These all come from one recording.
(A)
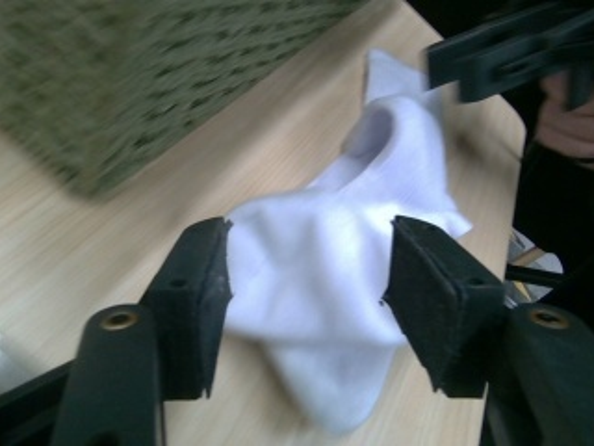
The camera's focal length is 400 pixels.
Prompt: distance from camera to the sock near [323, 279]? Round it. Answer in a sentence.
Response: Seen from the camera, the sock near [323, 279] lies at a depth of 15 cm.

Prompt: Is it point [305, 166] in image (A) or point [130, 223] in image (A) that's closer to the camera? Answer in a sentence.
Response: Of point [130, 223] in image (A) and point [305, 166] in image (A), the one nearer the lens is point [130, 223] in image (A).

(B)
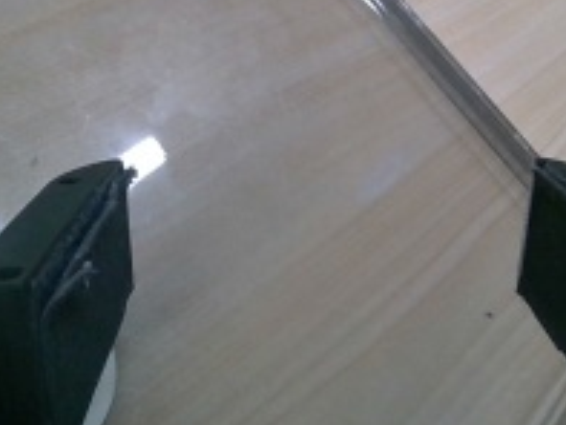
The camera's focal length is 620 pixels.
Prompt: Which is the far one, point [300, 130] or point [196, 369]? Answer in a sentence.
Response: Between point [196, 369] and point [300, 130], the one that lies farther from the camera is point [300, 130].

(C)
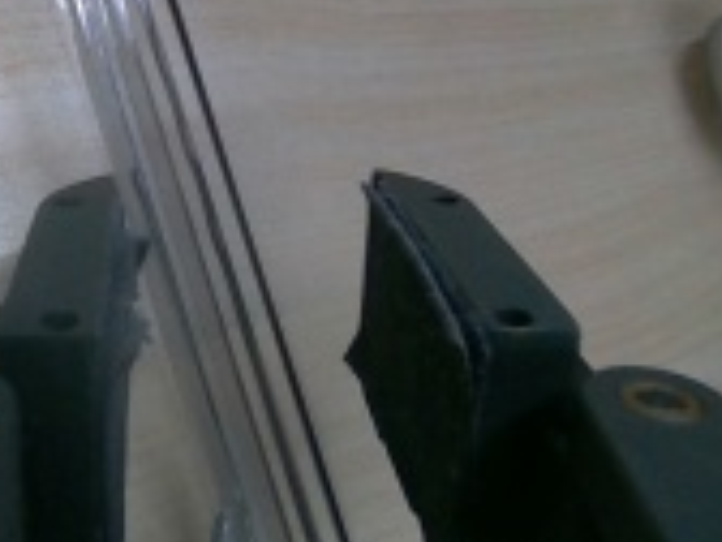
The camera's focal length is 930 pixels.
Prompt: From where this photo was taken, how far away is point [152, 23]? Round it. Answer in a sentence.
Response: Seen from the camera, point [152, 23] lies at a depth of 10 cm.

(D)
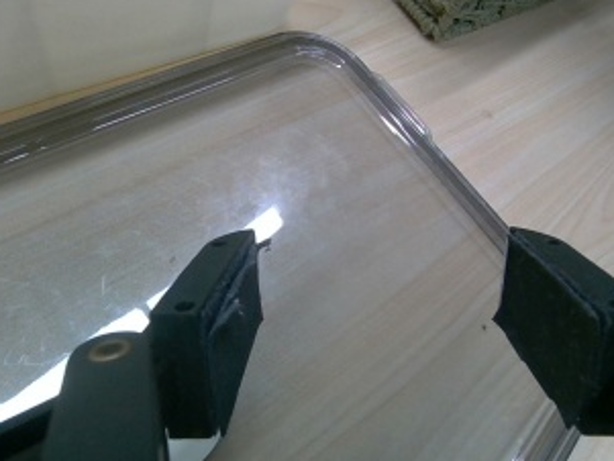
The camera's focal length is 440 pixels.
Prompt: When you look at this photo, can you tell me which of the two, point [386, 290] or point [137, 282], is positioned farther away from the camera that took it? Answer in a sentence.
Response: Given point [386, 290] and point [137, 282], the farther one from the lens is point [386, 290].

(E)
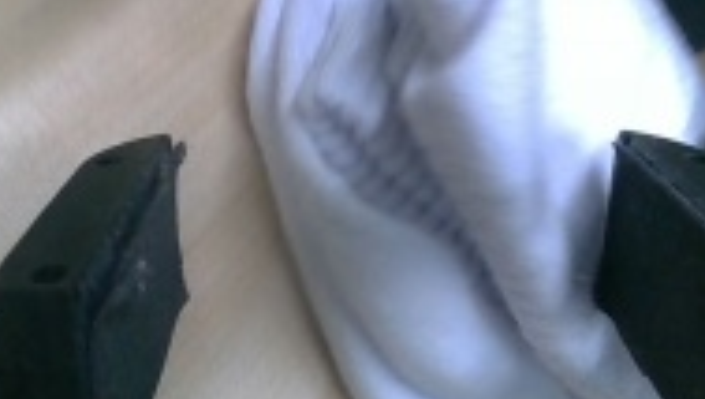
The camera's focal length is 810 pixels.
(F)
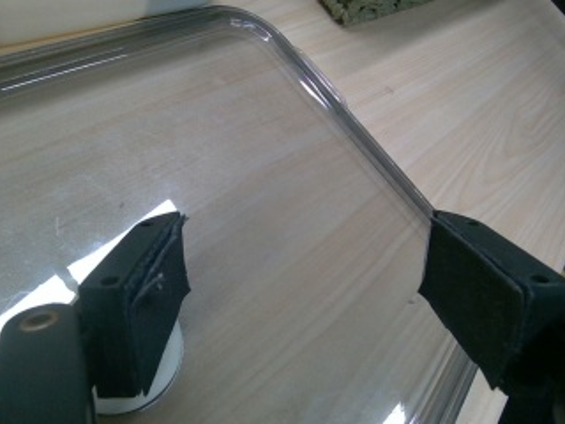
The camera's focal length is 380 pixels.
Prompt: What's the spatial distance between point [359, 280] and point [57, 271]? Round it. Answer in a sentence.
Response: The straight-line distance between point [359, 280] and point [57, 271] is 11 cm.

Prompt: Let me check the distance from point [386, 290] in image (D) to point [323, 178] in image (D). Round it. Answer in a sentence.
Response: The distance from point [386, 290] in image (D) to point [323, 178] in image (D) is 5 cm.

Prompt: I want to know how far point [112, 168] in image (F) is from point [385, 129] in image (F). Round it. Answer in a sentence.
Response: Point [385, 129] in image (F) lies at a distance from point [112, 168] in image (F) of about 15 cm.

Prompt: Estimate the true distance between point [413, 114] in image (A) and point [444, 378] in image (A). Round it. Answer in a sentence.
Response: From point [413, 114] in image (A) to point [444, 378] in image (A) it is 16 cm.

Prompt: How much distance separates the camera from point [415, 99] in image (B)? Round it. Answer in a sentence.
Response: Point [415, 99] in image (B) has a depth from the camera of 19 cm.

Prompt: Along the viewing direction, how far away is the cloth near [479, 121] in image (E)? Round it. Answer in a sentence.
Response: The z-distance from the camera to the cloth near [479, 121] in image (E) is 9 cm.

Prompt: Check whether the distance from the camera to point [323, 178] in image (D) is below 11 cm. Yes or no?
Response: no

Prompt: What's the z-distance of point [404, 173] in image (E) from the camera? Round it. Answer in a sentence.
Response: The camera sees point [404, 173] in image (E) at a depth of 11 cm.

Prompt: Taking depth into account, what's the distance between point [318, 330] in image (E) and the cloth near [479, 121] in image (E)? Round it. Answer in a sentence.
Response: The distance separating point [318, 330] in image (E) and the cloth near [479, 121] in image (E) is roughly 4 cm.

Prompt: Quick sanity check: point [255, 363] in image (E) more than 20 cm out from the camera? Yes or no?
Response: no

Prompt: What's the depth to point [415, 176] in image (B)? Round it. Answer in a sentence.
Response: Point [415, 176] in image (B) is at a depth of 18 cm.

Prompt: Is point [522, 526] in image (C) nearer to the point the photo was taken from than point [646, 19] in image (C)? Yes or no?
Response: yes

